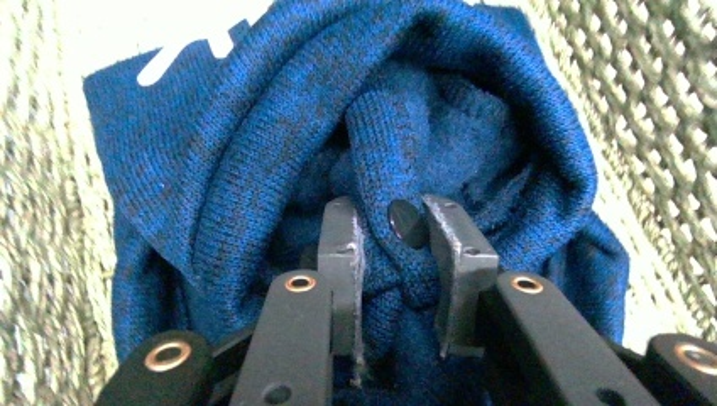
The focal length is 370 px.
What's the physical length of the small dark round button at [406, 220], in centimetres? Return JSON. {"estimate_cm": 1.3}
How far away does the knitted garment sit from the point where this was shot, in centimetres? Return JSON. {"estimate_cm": 9.4}
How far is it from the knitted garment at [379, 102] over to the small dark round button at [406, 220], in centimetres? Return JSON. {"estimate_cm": 3.1}
